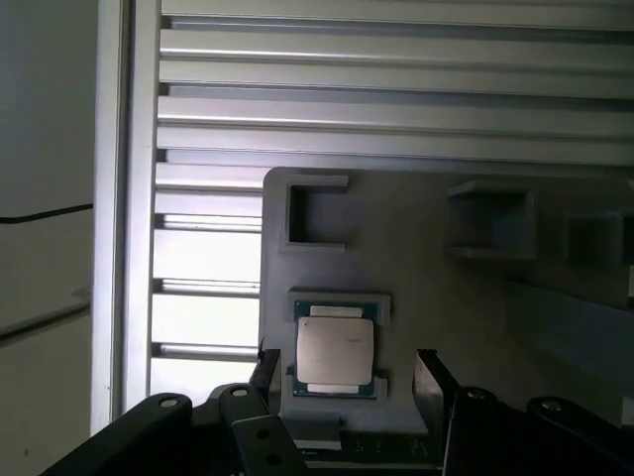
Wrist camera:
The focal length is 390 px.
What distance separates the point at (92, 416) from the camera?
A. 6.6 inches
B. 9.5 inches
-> B. 9.5 inches
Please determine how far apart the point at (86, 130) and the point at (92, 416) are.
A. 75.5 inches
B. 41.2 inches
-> B. 41.2 inches
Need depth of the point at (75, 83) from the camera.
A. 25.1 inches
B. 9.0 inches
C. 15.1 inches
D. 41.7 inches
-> D. 41.7 inches
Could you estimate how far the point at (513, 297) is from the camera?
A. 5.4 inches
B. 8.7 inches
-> B. 8.7 inches
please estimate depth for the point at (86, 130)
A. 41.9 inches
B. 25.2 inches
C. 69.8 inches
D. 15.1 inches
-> A. 41.9 inches
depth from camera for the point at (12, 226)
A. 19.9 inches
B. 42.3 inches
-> B. 42.3 inches
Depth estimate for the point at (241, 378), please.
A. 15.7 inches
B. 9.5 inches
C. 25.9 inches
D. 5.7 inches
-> B. 9.5 inches
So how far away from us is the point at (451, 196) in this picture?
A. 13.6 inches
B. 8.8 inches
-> B. 8.8 inches
